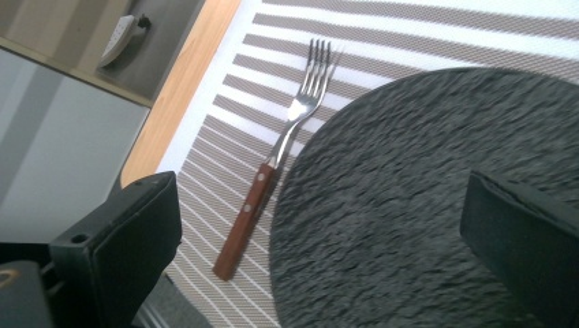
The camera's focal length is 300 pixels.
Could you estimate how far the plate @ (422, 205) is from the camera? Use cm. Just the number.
17
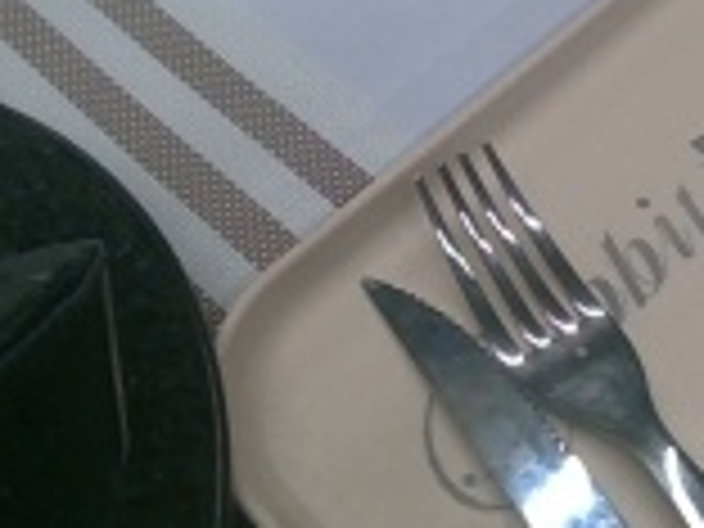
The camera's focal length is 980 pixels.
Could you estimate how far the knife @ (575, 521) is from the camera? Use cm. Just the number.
18
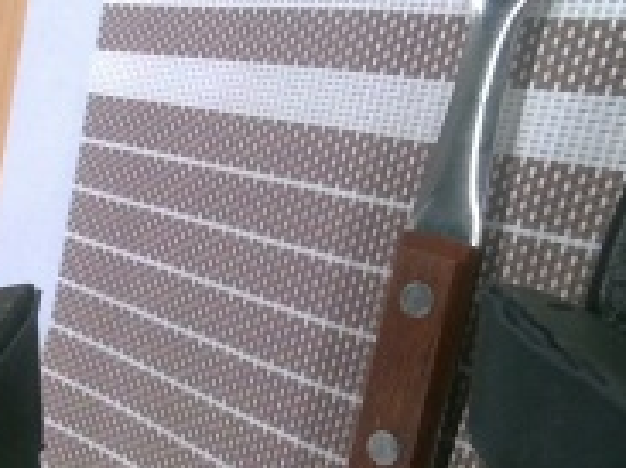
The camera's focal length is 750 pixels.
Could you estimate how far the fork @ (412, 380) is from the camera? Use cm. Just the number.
13
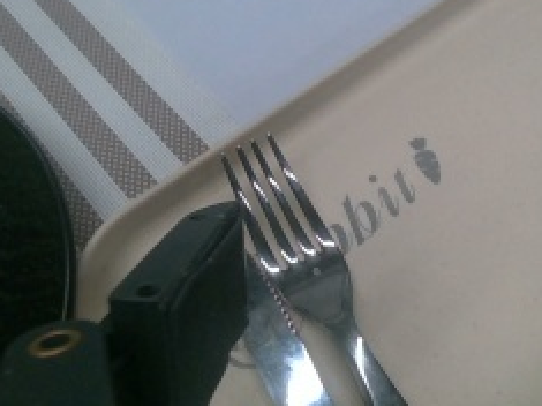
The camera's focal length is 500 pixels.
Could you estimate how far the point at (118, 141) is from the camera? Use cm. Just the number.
20
